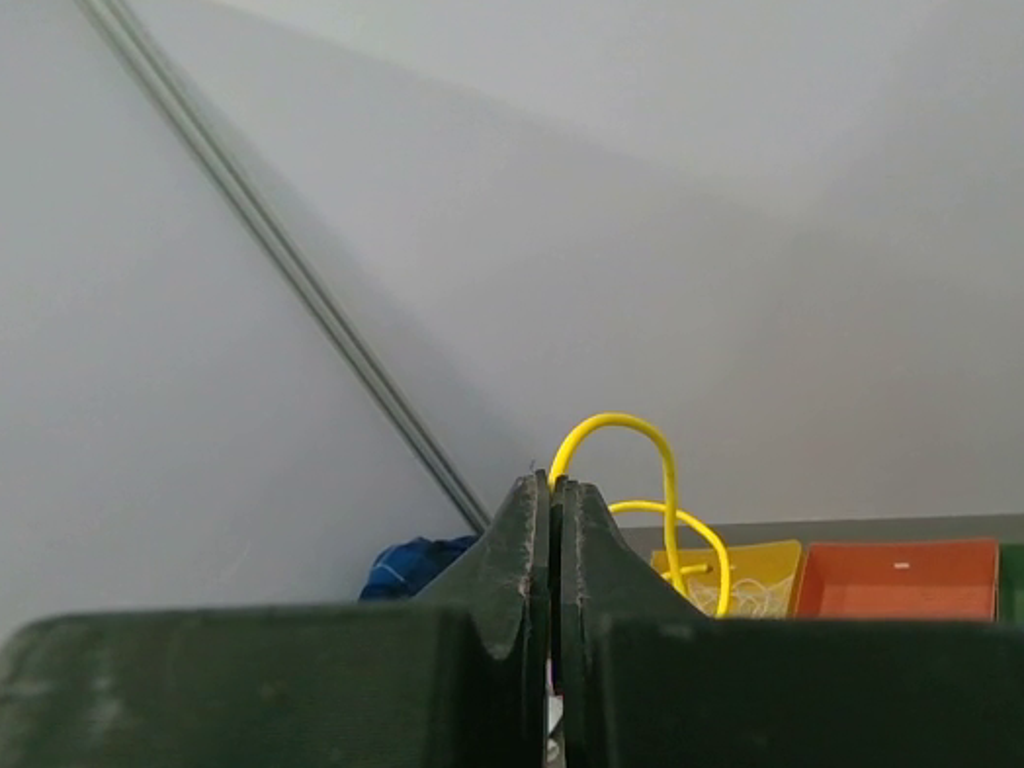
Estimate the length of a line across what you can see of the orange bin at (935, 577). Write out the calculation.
True size ≈ 18.6 cm
Edges: (800, 579), (995, 579)
Apparent size = 995 − 800 = 195 px
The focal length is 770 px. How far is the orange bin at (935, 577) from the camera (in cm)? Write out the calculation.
Depth = focal length × true size / apparent size = 770 × 18.6 / 195 = 73.4 cm
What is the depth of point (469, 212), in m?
0.83
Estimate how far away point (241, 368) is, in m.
0.93
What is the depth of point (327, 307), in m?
1.01
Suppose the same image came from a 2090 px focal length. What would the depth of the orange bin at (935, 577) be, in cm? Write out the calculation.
Depth = focal length × true size / apparent size = 2090 × 18.6 / 195 = 199.4 cm
